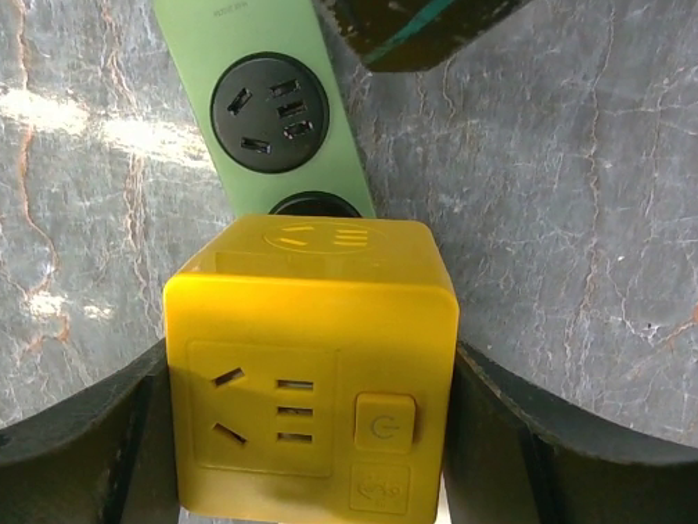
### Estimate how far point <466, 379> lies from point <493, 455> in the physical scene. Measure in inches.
0.8 inches

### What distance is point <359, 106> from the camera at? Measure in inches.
7.7 inches

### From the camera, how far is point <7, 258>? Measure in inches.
8.4 inches

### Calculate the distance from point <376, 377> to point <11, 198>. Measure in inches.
6.9 inches

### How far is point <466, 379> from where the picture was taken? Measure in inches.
4.4 inches

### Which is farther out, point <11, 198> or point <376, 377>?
point <11, 198>

